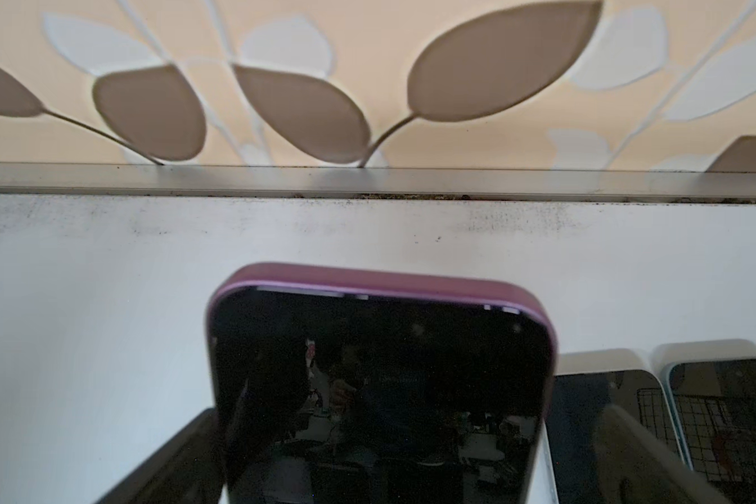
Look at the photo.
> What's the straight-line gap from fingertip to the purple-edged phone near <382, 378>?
1.0 inches.
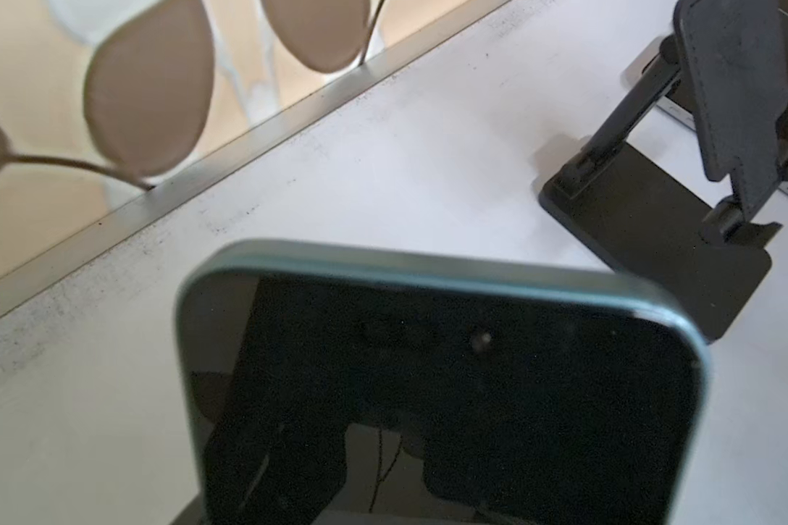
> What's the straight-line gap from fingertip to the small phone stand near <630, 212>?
8.9 inches.
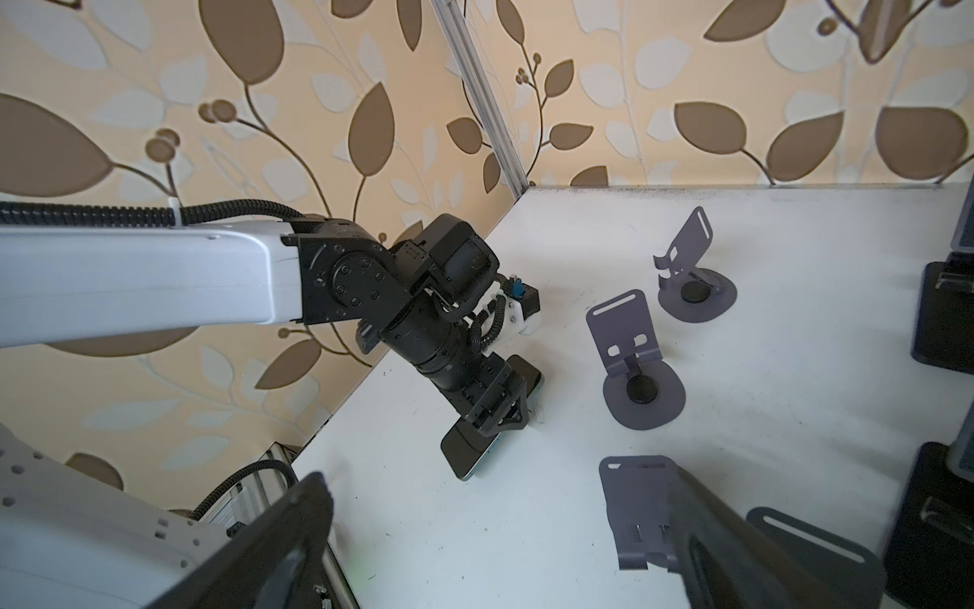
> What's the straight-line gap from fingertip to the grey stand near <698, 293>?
16.8 inches.
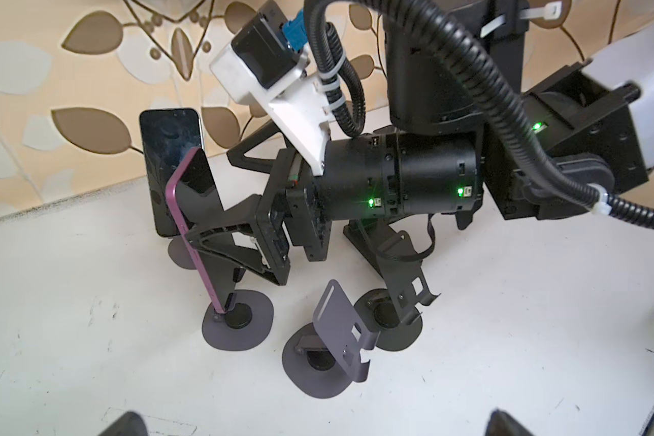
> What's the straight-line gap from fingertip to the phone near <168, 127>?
16.2 inches.
